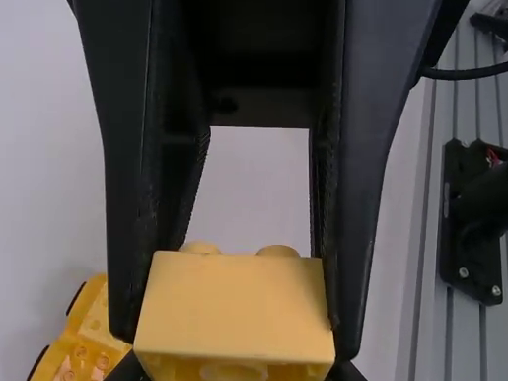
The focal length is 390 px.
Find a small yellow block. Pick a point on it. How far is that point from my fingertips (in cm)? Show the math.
Where the fingertips would meet: pixel (229, 348), depth ~ 9.5 cm
Small yellow block: pixel (235, 347), depth ~ 6.0 cm
Ahead = object depth - fingertip depth = 6.0 - 9.5 = -3.5 cm
Right of the fingertips ~ 0.1 cm
Down from the fingertips ~ -1.3 cm
Distance = sqrt(ahead**2 + right**2 + down**2) = sqrt((-3.5)**2 + 0.1**2 + (-1.3)**2) = 3.7 cm
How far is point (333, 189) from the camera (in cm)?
6.4
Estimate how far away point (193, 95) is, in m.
0.10
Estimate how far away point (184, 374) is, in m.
0.07
